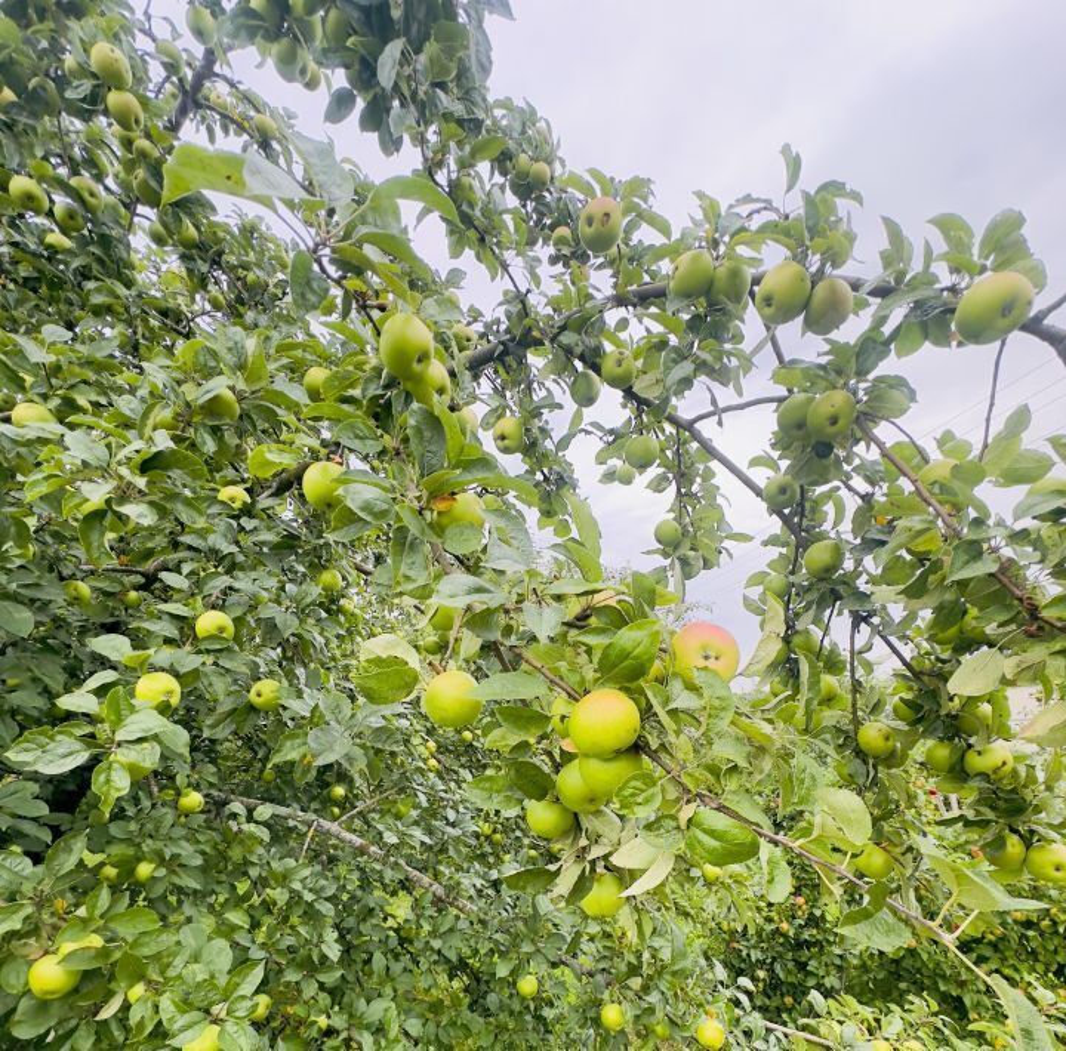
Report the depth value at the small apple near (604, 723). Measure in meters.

0.569 m

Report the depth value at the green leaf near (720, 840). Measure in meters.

0.524 m

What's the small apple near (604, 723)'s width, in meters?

0.063 m

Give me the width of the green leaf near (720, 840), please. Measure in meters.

0.039 m

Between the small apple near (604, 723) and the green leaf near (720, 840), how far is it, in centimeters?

12.4 cm

